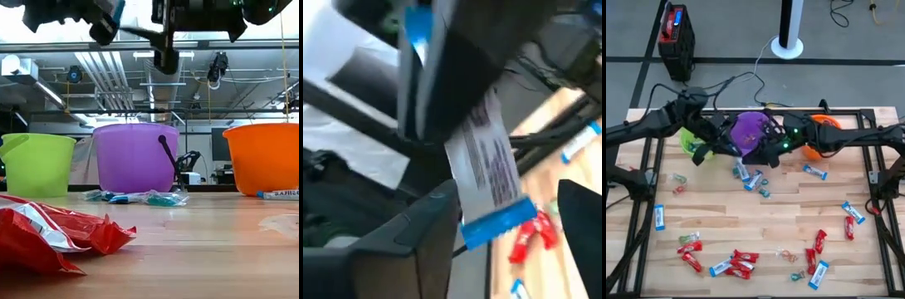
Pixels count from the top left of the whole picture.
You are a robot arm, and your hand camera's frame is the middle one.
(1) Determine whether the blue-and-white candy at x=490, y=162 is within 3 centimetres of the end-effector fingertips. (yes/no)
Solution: Yes
